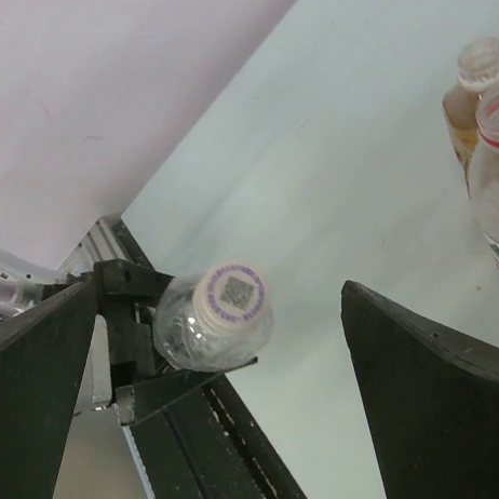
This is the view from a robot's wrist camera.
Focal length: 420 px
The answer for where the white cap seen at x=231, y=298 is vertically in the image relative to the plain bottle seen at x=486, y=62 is down.
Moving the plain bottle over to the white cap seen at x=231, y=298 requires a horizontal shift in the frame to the left.
